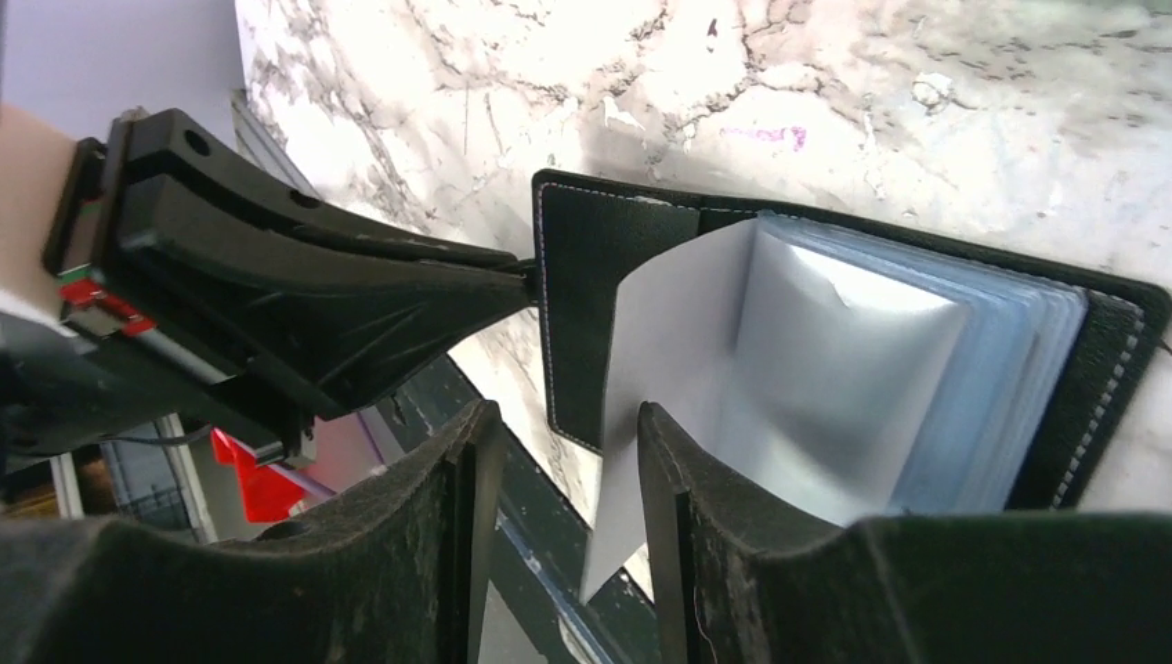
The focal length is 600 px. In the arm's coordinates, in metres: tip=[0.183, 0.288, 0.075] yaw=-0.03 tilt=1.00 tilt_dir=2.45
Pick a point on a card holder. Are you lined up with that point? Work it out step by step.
Card holder: at (608, 224)
Spot straight below the gripper: (728, 353)
Error right in the image ~ -0.029 m
Error up in the image ~ 0.039 m
Image right, in the arm's axes = (cos(yaw), sin(yaw)) = (cos(-0.03), sin(-0.03)) = (1.000, -0.030)
Image up, in the arm's axes = (-sin(yaw), cos(yaw)) = (0.030, 1.000)
Move = error right * image right + error up * image up = -0.029 * (1.000, -0.030) + 0.039 * (0.030, 1.000) = (-0.028, 0.040) m
New position = tip + move = (0.183, 0.288) + (-0.028, 0.040) = (0.155, 0.328) m
Length of the move = sqrt((-0.028)**2 + 0.040**2) = 0.049 m
Lined up (within 0.02 m)? 0.049 >= 0.02, so no
